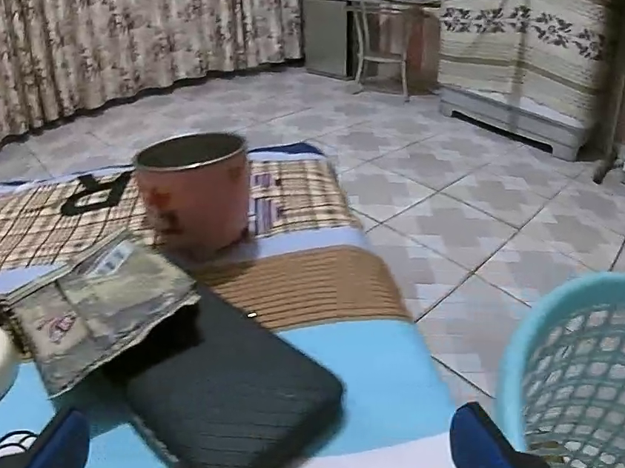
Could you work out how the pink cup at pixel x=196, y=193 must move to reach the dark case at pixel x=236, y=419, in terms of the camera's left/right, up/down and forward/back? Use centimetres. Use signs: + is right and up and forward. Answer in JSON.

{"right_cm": 3.0, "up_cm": -11.1, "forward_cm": -8.4}

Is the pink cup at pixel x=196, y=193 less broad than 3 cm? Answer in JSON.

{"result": false}

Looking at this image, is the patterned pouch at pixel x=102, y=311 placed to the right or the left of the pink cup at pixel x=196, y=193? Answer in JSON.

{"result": "left"}

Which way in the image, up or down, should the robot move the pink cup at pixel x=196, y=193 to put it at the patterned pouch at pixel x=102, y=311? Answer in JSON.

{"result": "down"}

